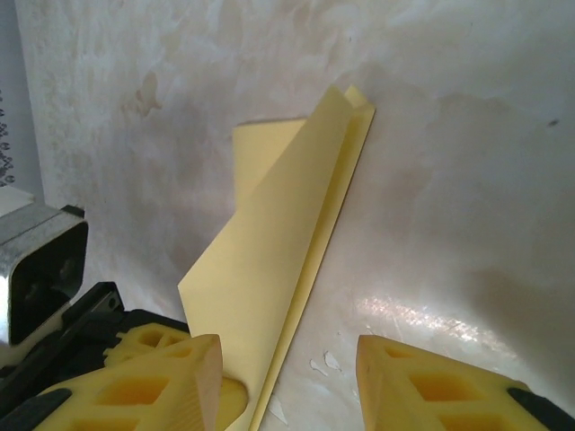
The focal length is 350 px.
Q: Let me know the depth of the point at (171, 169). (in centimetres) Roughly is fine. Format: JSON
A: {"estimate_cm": 23}
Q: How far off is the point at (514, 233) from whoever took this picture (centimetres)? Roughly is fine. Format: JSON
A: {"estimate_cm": 9}
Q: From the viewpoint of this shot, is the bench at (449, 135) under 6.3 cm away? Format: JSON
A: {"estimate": false}
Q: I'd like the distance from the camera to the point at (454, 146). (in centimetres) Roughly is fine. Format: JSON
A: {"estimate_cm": 10}
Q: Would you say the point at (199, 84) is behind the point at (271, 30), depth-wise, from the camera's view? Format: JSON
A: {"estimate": true}
